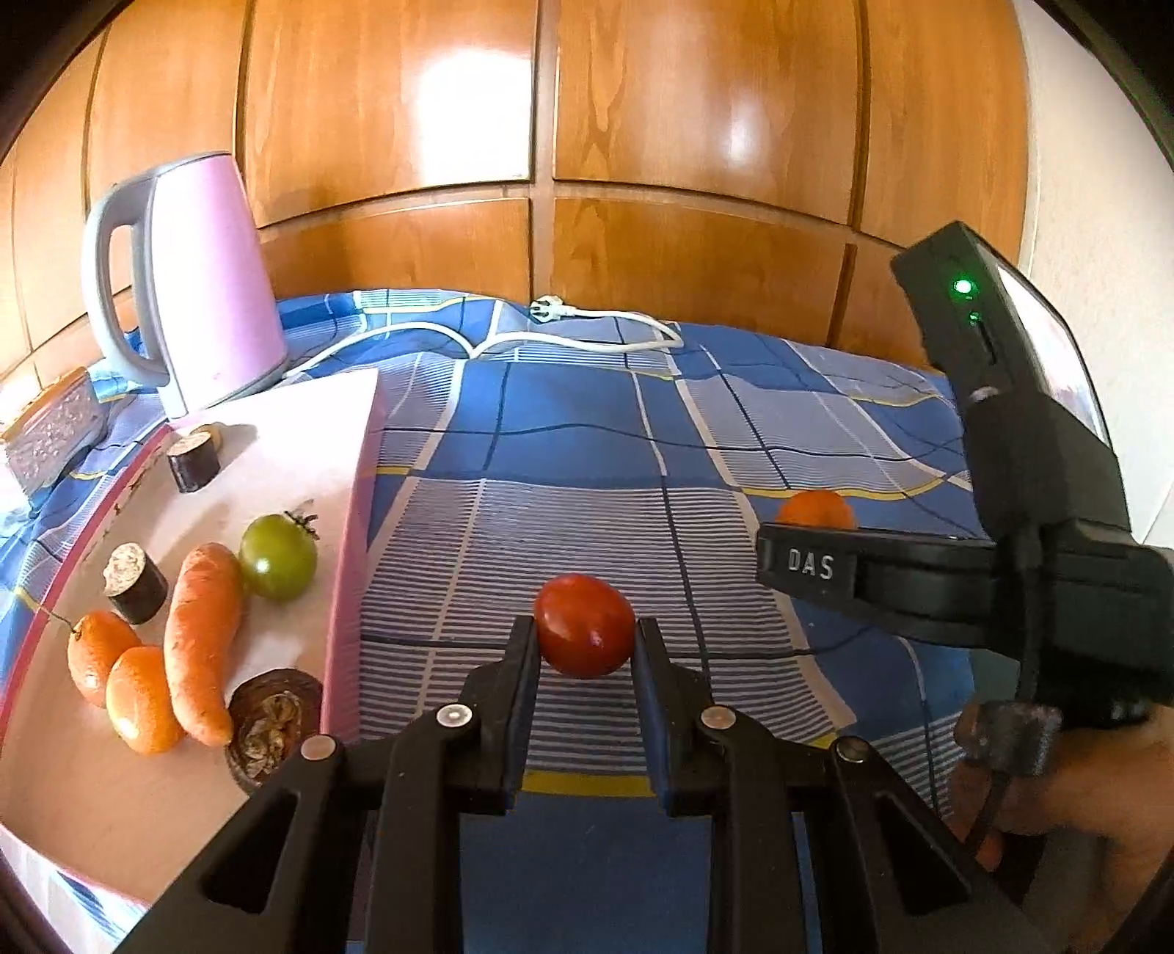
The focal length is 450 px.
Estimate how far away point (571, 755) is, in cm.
11.8
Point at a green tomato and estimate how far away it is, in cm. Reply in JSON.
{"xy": [277, 557], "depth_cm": 13.7}
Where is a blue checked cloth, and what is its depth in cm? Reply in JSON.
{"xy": [588, 456], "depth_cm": 25.3}
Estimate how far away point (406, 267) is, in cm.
43.6
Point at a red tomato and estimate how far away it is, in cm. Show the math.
Location: (584, 624)
Edge pixels: (577, 574), (595, 679)
Size in the image = √((595 - 577)² + (679 - 574)²) = 107 px
Real size ≈ 2.9 cm
Distance from the camera = focal length × real size / size in the image = 450 × 2.9 / 107 = 12.2 cm
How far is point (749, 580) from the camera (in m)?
0.182
